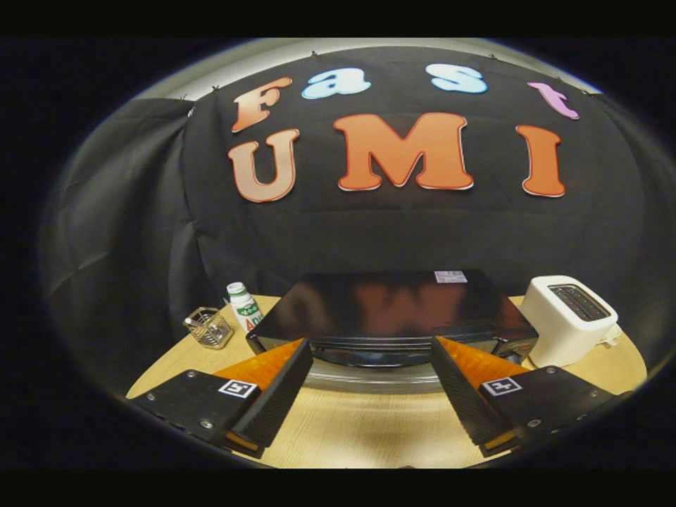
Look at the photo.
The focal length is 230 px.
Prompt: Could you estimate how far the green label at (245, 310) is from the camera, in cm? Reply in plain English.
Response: The range from the camera to the green label at (245, 310) is 44.4 centimetres.

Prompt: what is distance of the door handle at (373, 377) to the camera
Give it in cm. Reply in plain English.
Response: The estimated depth of the door handle at (373, 377) from the camera is 28.5 centimetres.

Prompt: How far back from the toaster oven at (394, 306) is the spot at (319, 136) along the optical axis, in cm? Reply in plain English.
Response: The depth gap between the toaster oven at (394, 306) and the farther spot at (319, 136) is 26.8 centimetres.

